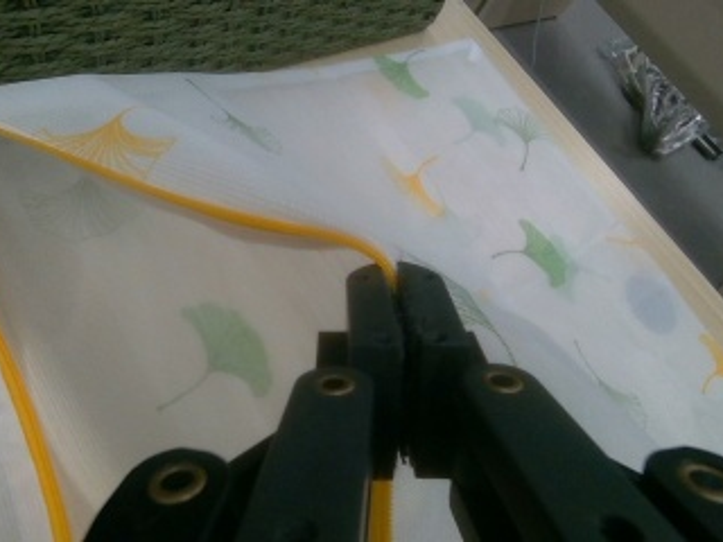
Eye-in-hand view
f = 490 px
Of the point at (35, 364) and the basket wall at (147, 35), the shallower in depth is the point at (35, 364).
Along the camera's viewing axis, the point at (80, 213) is 0.234 m out.
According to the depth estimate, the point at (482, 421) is 0.063 m from the camera.
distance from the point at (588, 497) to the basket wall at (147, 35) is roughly 0.277 m
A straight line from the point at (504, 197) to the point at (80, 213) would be 0.278 m long.
